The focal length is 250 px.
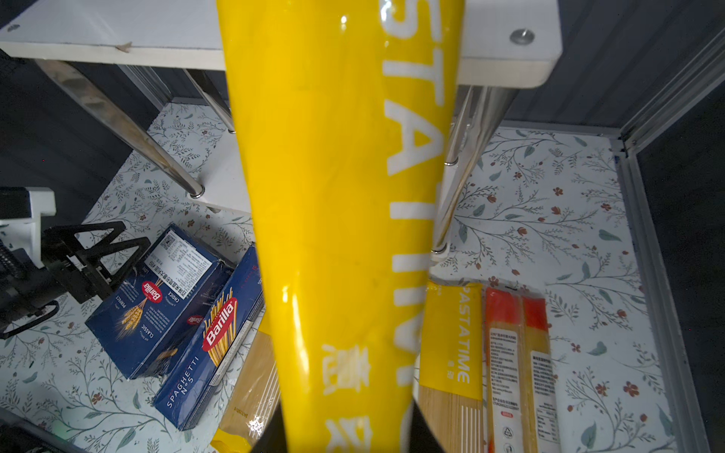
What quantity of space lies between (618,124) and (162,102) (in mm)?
1164

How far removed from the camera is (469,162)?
8.32 inches

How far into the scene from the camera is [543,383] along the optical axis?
0.334 meters

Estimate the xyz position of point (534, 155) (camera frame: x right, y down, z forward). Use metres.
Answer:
(0.371, -0.122, 0.506)

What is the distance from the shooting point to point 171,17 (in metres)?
0.219

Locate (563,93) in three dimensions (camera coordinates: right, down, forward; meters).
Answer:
(0.421, -0.233, 0.497)

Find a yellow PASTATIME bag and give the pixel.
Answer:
(337, 196)

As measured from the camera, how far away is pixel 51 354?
18.59 inches

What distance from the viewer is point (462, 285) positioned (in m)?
0.426

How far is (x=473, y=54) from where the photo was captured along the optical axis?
5.60 inches

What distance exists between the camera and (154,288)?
417 mm

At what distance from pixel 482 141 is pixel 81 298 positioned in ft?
1.640

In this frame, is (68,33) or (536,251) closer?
(68,33)

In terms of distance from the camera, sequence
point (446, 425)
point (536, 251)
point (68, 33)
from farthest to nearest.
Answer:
point (536, 251) > point (446, 425) > point (68, 33)

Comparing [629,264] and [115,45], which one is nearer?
[115,45]

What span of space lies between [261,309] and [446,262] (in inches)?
13.14

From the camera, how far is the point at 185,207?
0.576 m

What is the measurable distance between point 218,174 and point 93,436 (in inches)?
17.67
